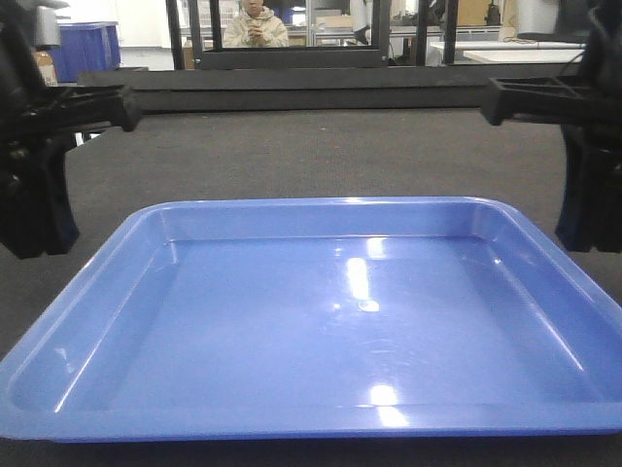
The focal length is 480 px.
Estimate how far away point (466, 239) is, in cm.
42.3
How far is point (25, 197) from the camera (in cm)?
27.2
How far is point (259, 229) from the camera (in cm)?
43.0
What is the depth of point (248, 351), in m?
0.287
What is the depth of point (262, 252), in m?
0.409
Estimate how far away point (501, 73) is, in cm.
94.1
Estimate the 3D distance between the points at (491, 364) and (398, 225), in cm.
17.5
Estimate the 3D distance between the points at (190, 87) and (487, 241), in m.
0.763
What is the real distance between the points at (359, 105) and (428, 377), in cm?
79.4
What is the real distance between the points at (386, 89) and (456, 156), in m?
0.348
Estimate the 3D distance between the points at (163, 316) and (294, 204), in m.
0.159
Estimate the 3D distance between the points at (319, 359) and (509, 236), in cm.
19.7
